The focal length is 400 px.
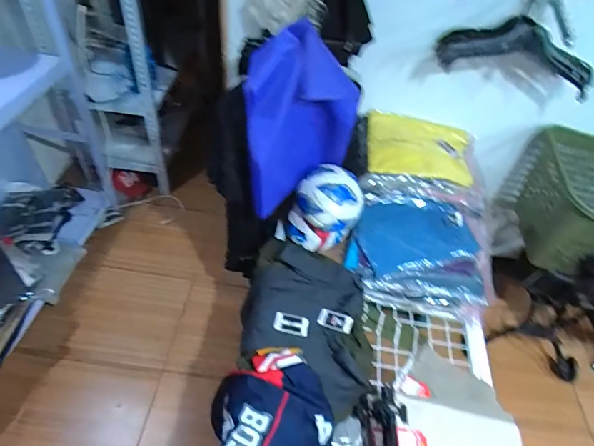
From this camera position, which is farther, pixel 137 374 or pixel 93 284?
pixel 93 284

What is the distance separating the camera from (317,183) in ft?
3.887

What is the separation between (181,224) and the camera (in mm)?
1932

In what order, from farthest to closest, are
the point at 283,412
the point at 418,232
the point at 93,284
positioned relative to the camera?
the point at 93,284 > the point at 418,232 > the point at 283,412

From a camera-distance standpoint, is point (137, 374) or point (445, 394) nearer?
point (445, 394)

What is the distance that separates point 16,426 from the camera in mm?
1288

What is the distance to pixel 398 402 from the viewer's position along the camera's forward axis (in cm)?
88.8

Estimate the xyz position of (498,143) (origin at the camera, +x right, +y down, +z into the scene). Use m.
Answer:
(0.734, -0.290, 1.443)

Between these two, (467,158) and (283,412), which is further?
(467,158)

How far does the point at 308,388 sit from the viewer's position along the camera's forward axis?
3.062 feet

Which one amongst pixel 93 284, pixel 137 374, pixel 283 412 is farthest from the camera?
pixel 93 284

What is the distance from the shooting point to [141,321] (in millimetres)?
1573

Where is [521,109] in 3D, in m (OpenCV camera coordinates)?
(0.752, -0.379, 1.328)

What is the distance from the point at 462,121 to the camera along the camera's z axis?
1.398 meters

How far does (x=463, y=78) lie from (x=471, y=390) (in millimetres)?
927

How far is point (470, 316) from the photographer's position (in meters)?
1.126

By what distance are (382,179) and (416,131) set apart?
0.243 m

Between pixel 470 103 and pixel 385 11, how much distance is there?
0.458 m

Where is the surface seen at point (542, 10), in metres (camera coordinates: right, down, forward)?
(0.638, -0.551, 1.028)

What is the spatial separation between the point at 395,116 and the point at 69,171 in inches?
64.85

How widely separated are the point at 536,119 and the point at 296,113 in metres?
0.876

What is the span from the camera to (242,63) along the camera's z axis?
1025 millimetres

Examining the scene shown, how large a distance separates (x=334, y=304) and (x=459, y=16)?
88.6cm
